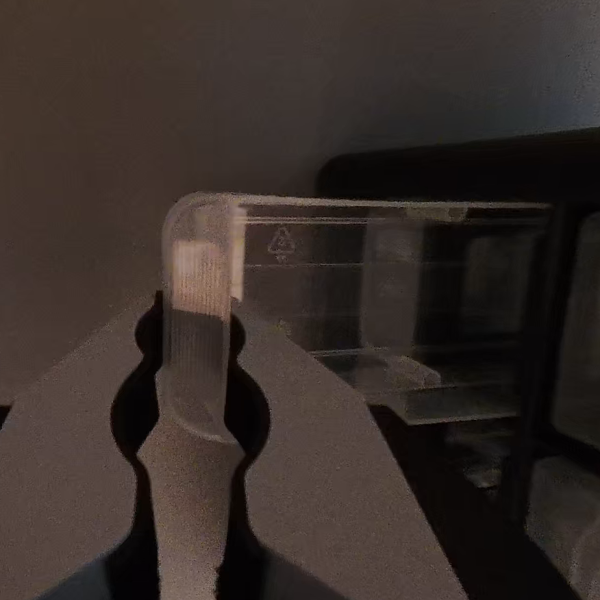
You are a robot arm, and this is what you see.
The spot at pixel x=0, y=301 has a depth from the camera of 0.190 metres.
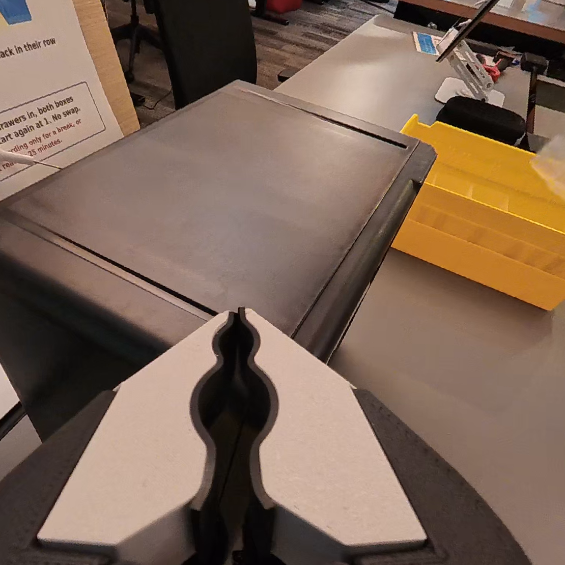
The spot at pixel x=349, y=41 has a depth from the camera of 1.475 metres.
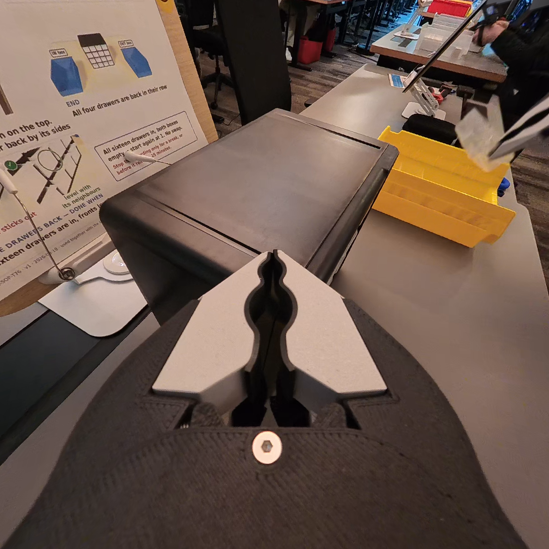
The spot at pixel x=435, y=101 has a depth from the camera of 1.081 metres.
